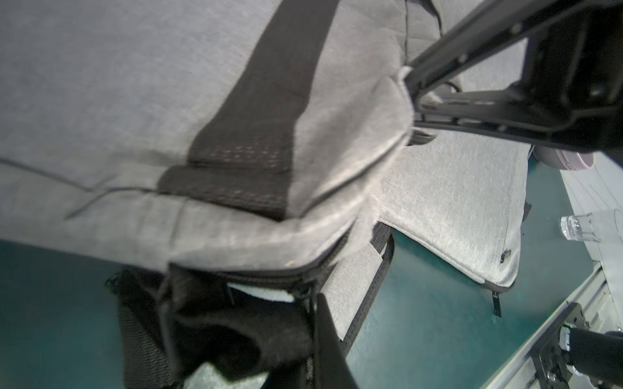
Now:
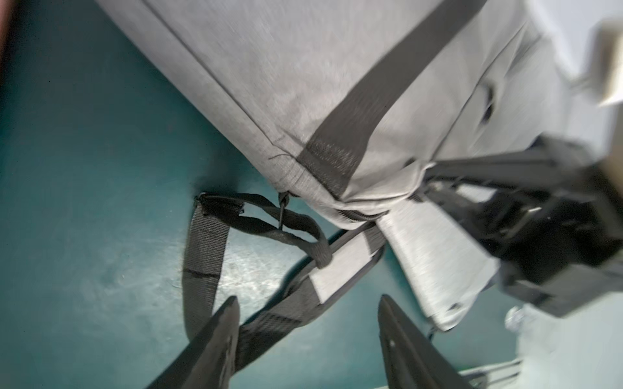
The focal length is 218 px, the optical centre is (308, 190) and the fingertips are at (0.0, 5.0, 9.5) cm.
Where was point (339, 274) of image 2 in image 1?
[350, 293]
